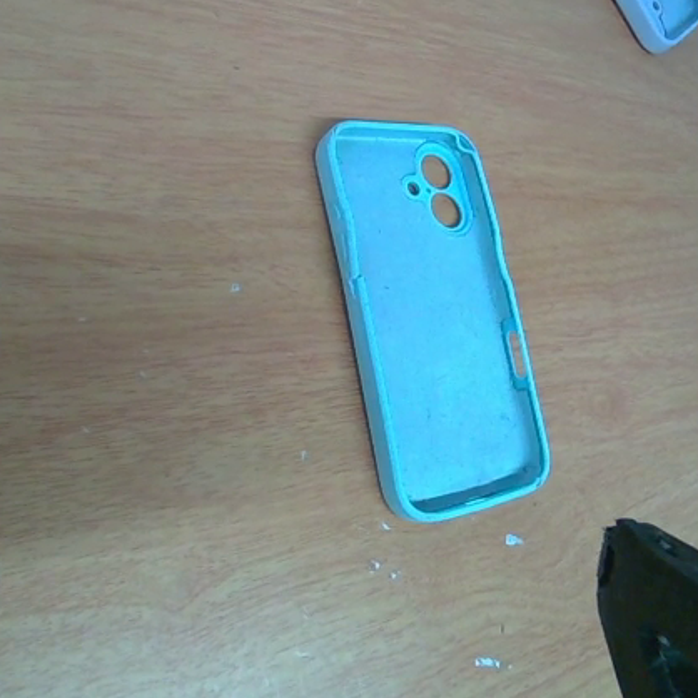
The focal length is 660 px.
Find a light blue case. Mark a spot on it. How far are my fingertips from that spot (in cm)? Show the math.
Where the fingertips would meet: pixel (294, 557), depth ≈ 9.5 cm
Light blue case: pixel (450, 389), depth ≈ 25.3 cm
Forward = object depth − fingertip depth = 25.3 − 9.5 = 15.8 cm
Right of the fingertips ≈ 6.1 cm
Down from the fingertips ≈ -0.9 cm
Distance = √(forward² + right² + down²) = √(15.8² + 6.1² + (-0.9)²) = 17.0 cm
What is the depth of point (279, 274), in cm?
23.3
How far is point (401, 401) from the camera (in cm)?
24.2
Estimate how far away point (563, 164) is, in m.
0.32
